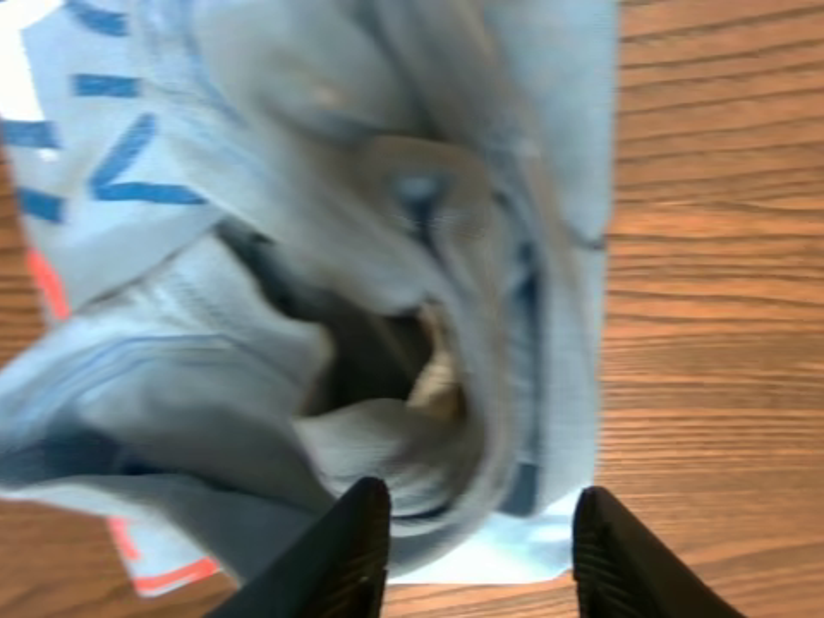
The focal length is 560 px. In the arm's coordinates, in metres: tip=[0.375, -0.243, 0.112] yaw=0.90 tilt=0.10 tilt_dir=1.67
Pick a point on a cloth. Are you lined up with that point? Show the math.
Cloth: at (309, 169)
Spot straight below the gripper: (464, 326)
Error right in the picture ≈ -0.043 m
Error up in the picture ≈ 0.043 m
Picture right, in the arm's axes = (cos(yaw), sin(yaw)) = (cos(0.90), sin(0.90)) = (0.622, 0.783)
Picture up, in the arm's axes = (-sin(yaw), cos(yaw)) = (-0.783, 0.622)
Move = error right · picture right + error up · picture up = -0.043 · (0.622, 0.783) + 0.043 · (-0.783, 0.622) = (-0.060, -0.007) m
Target = tip + move = (0.375, -0.243) + (-0.060, -0.007) = (0.315, -0.250) m
Length of the move = √((-0.060)² + (-0.007)²) = 0.060 m
Lined up (within 0.02 m)? 0.060 ≥ 0.02, so no
